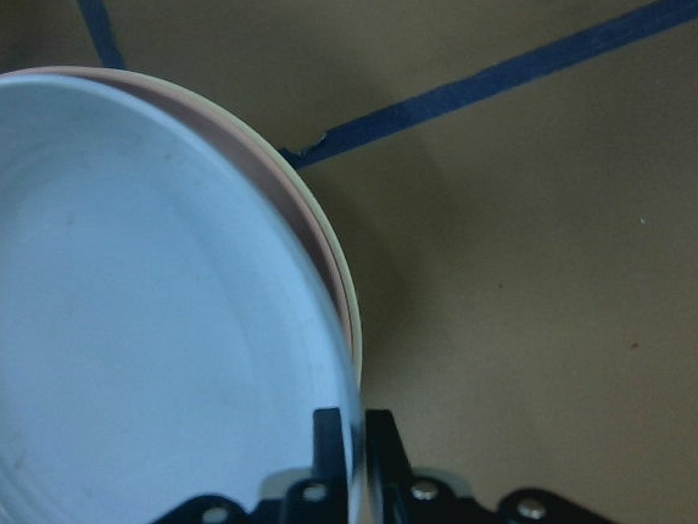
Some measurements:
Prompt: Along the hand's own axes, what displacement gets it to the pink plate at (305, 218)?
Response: left 1.4 cm, then up 6.4 cm, then forward 2.8 cm

